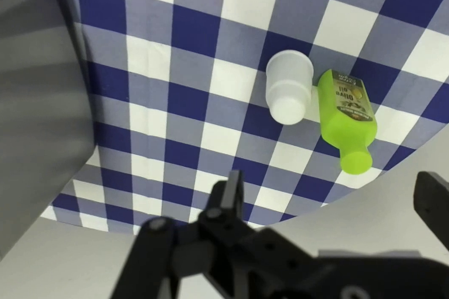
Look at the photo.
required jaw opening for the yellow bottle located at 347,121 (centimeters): 4.0
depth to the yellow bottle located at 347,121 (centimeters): 22.1
